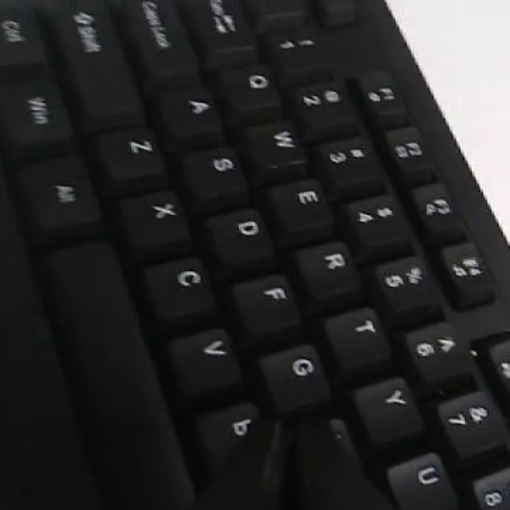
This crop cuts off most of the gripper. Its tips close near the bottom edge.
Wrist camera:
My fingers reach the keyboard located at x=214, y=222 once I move 1.7 centimetres to the left, 3.3 centimetres up and 7.1 centimetres forward.
